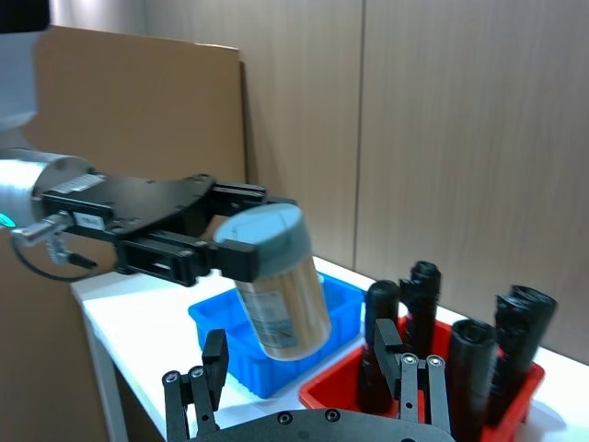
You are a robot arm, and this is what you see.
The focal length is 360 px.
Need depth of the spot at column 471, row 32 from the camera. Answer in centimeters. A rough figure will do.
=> about 55 centimeters
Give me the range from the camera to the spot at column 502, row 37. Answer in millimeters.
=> about 518 millimeters
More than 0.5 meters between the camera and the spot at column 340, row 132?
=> yes
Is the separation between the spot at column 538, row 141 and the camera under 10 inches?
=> no
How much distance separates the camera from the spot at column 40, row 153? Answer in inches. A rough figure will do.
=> about 9 inches
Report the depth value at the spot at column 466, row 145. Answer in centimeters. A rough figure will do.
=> about 59 centimeters
